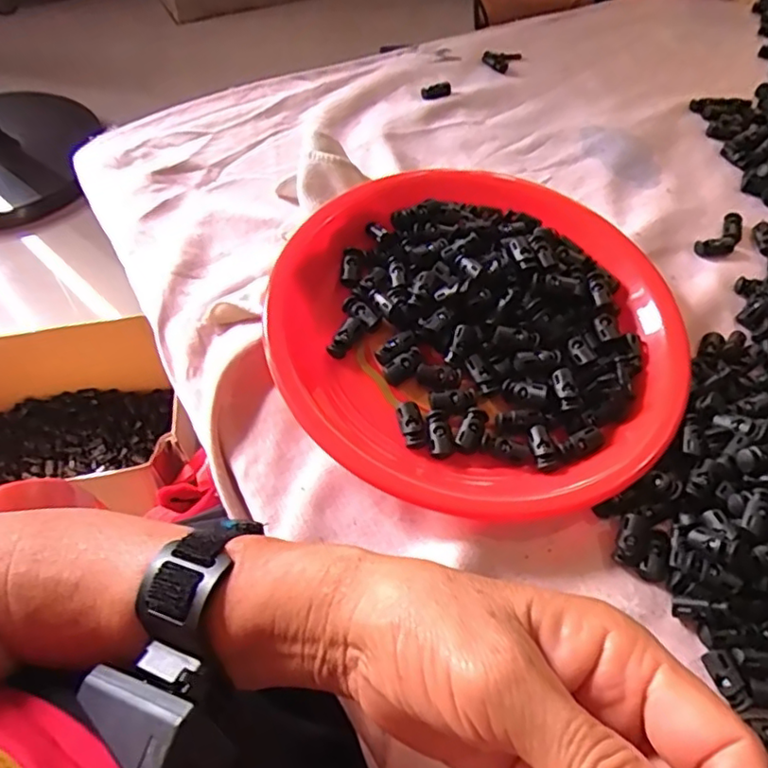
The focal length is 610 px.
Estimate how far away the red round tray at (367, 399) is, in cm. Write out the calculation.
Opposite edges: (265, 353), (691, 353)
True size ≈ 27.1 cm
Size in the image = 691 - 265 = 426 px
Depth = focal length × true size / size in the image = 610 × 27.1 / 426 = 38.8 cm
